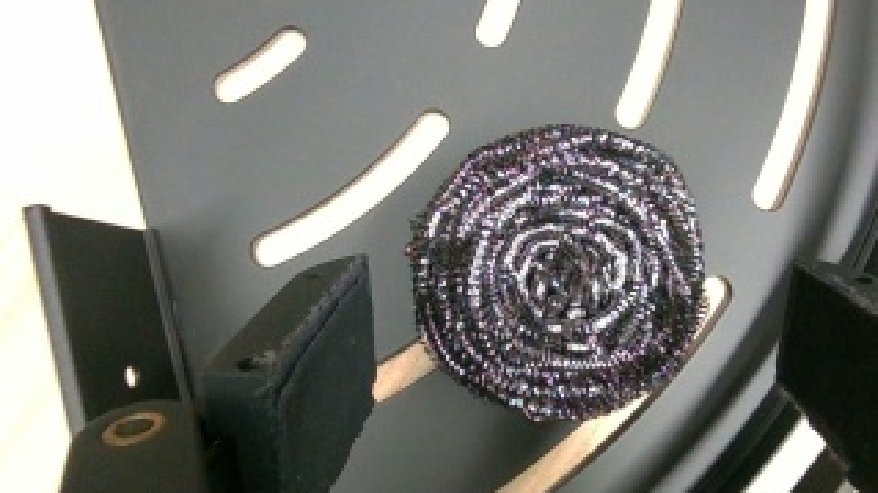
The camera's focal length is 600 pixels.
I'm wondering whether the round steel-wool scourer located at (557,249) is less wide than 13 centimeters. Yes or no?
Yes
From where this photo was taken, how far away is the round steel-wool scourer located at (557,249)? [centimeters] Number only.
11
